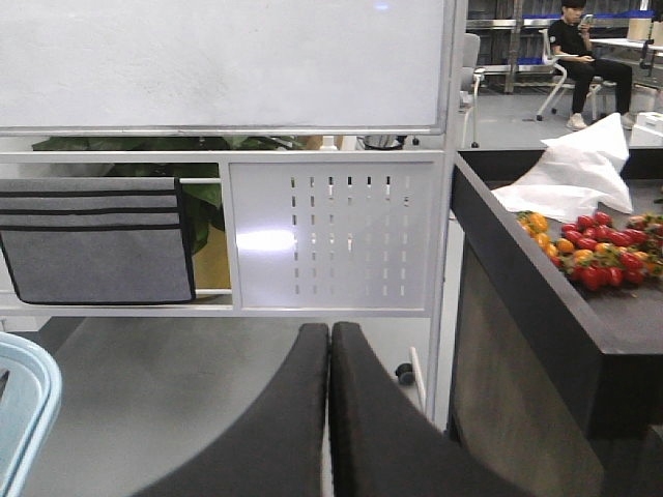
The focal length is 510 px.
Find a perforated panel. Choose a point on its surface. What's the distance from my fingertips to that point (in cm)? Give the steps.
Where the fingertips would meet: at (331, 360), depth ≈ 12.0 cm
Perforated panel: at (332, 233), depth ≈ 112.5 cm
Forward = object depth - fingertip depth = 112.5 - 12.0 = 100.5 cm
Right of the fingertips ≈ 0.3 cm
Down from the fingertips ≈ -3.0 cm
Distance = √(forward² + right² + down²) = √(100.5² + 0.3² + (-3.0)²) = 100.5 cm
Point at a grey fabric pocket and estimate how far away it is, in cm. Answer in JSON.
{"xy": [99, 238], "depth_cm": 111.8}
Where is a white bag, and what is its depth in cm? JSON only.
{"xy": [576, 171], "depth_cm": 105.8}
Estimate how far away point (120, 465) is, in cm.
131.3
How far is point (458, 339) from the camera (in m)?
1.294
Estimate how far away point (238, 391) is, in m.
1.565
